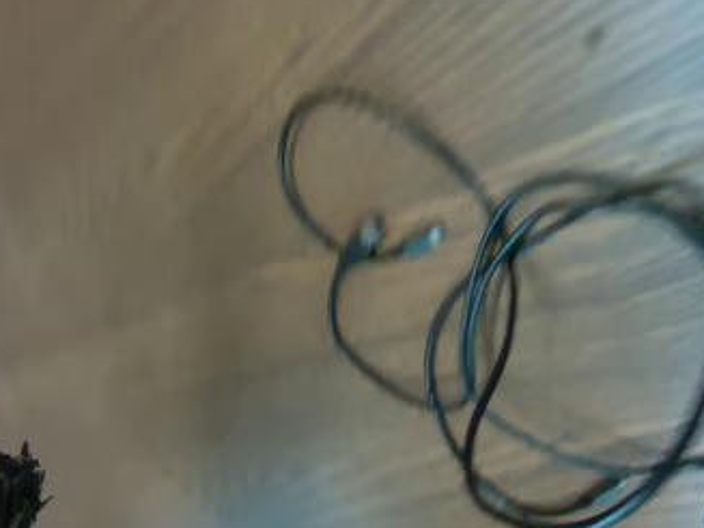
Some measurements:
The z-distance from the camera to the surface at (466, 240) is 413mm.
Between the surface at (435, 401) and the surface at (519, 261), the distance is 129mm.
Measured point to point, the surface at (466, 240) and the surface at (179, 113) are 246mm apart.
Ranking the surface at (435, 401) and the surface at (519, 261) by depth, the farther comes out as the surface at (435, 401).
